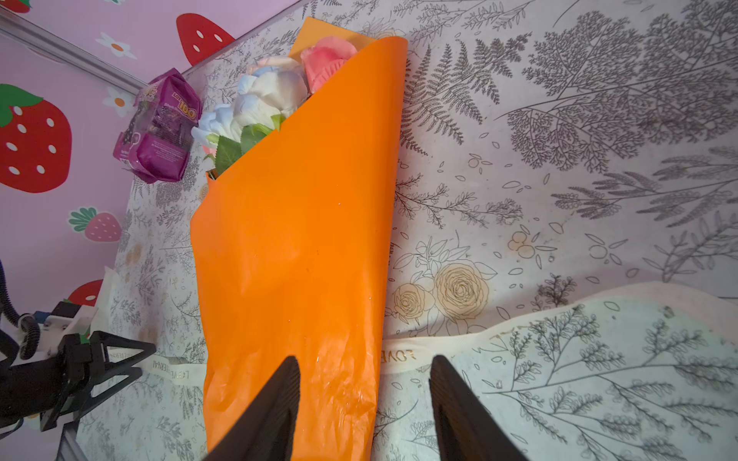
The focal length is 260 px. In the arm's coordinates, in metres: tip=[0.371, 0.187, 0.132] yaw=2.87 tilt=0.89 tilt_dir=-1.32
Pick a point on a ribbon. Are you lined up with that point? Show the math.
Ribbon: at (439, 343)
Going straight down, the gripper lands at: (444, 335)
Offset right in the picture ≈ -0.005 m
Offset up in the picture ≈ -0.005 m
Picture right, in the arm's axes = (cos(yaw), sin(yaw)) = (cos(2.87), sin(2.87)) = (-0.963, 0.268)
Picture up, in the arm's axes = (-sin(yaw), cos(yaw)) = (-0.268, -0.963)
Move = offset right * picture right + offset up * picture up = -0.005 * (-0.963, 0.268) + (-0.005) * (-0.268, -0.963) = (0.006, 0.003) m
Goal = tip + move = (0.371, 0.187) + (0.006, 0.003) = (0.377, 0.190) m
Distance to move = sqrt(0.006^2 + 0.003^2) = 0.007 m
Lined up (within 0.02 m)? 0.007 < 0.02, so yes
